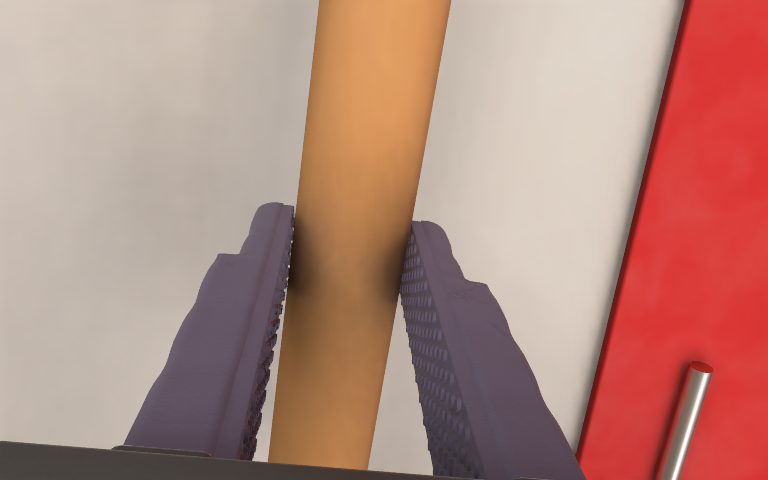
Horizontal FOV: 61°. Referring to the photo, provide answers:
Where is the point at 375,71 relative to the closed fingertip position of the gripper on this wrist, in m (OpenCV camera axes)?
(0.009, -0.046, -0.041)

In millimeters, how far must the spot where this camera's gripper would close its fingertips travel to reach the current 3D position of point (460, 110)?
121

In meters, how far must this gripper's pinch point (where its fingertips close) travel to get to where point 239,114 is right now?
0.12

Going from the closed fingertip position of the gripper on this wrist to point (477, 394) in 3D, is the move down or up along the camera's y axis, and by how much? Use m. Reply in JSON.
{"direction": "down", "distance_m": 0.026}

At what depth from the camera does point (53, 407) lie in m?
0.34

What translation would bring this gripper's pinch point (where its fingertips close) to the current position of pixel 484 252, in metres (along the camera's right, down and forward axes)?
(0.062, 0.004, 0.119)

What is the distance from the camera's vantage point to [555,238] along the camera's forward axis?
0.33 meters

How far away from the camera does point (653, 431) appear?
14.20 inches

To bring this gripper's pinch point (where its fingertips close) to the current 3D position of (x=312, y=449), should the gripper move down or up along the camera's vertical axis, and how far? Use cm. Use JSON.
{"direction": "down", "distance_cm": 6.5}

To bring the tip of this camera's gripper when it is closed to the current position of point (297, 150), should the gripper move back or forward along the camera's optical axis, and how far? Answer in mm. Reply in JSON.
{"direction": "forward", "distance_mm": 94}

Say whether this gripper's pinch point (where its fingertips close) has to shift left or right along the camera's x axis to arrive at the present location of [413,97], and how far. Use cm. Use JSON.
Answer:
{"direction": "right", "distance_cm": 1.9}

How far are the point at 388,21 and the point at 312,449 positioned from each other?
133 mm

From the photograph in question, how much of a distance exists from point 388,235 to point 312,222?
0.02 m

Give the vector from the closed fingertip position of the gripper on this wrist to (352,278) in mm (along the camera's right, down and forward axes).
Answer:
(2, 9, -20)

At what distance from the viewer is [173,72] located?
11.28 inches

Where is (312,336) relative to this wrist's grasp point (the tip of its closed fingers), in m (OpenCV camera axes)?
(-0.010, 0.027, -0.012)

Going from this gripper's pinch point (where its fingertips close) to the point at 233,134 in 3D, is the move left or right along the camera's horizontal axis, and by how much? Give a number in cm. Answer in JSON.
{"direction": "left", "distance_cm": 5.8}

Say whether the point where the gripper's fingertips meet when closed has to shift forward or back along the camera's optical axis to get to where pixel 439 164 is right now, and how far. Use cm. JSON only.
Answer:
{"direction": "forward", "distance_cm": 10.1}

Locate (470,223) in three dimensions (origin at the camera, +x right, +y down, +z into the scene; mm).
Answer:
(43, -8, 321)
